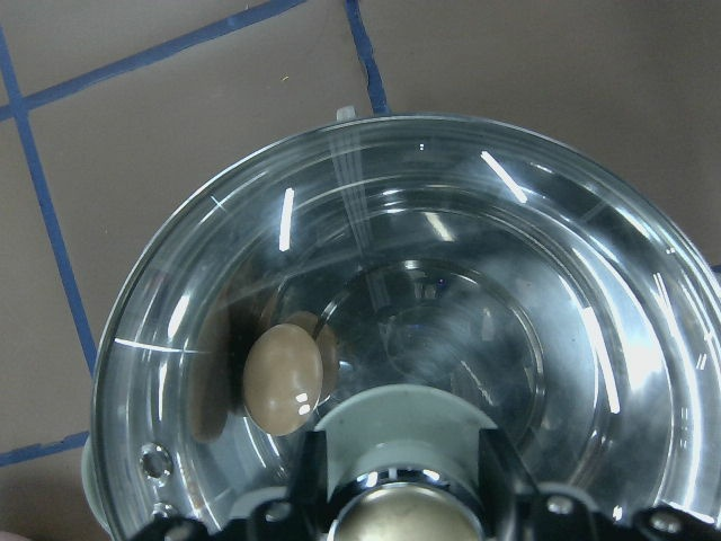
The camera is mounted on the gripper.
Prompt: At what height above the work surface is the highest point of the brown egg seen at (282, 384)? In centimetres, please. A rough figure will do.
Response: Roughly 8 cm.

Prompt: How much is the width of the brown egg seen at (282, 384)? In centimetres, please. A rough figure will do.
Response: Roughly 4 cm.

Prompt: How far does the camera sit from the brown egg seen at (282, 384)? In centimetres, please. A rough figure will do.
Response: Roughly 27 cm.

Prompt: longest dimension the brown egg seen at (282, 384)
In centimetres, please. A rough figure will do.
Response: Roughly 6 cm.

